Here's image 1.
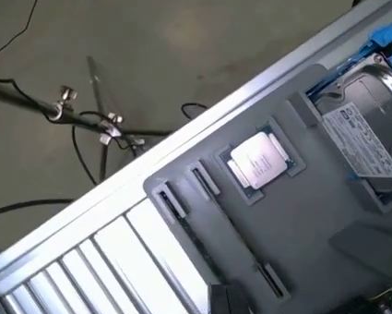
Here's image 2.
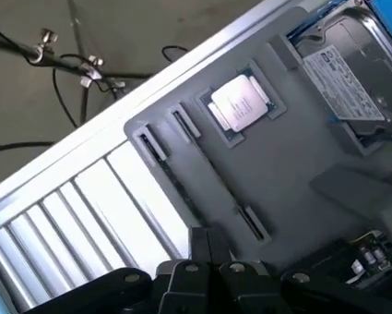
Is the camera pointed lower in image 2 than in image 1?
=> Yes
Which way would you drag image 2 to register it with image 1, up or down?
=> Down
